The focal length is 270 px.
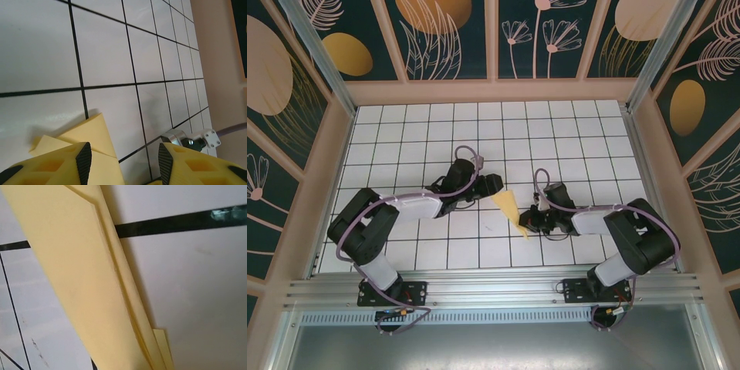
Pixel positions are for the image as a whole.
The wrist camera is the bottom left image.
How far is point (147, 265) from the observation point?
7.5 cm

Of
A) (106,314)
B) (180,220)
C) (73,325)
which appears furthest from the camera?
(73,325)

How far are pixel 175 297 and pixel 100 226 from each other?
3.1 cm

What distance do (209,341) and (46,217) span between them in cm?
7.7

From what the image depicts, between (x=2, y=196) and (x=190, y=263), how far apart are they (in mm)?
128

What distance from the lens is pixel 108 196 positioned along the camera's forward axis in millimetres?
81

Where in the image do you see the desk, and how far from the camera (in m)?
[237,303], 0.057 m

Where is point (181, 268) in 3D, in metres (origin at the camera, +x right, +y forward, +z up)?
(0.014, 0.066, 0.002)

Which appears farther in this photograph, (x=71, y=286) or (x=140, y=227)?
(x=71, y=286)

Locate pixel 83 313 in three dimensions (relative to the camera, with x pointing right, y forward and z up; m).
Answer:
(-0.016, 0.104, -0.014)

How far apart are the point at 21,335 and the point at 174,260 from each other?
0.161m

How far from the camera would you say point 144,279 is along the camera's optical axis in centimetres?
7.8

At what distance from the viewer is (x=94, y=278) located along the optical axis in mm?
91

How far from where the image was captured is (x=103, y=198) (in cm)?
8.1

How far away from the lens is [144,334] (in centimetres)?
8.1

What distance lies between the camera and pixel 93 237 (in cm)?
8.6

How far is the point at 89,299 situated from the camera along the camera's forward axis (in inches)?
3.84

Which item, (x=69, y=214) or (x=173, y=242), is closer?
(x=173, y=242)

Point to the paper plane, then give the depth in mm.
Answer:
[68, 250], 100 mm
